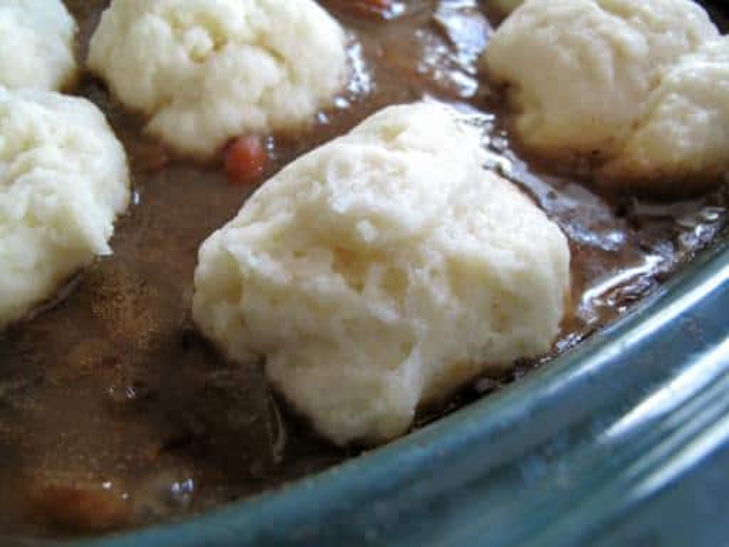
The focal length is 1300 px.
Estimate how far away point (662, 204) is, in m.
0.247
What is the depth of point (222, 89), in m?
0.251
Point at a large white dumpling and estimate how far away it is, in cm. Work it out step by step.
Position in the image: (383, 275)
Endpoints: (198, 324), (557, 227)
Size in the image = sqrt((557 - 198)^2 + (324 - 227)^2) = 372 px
Actual size ≈ 6.0 cm
Distance from the camera = focal length * actual size / size in the image = 1300 * 6.0 / 372 = 21.0 cm
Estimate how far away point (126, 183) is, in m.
0.242
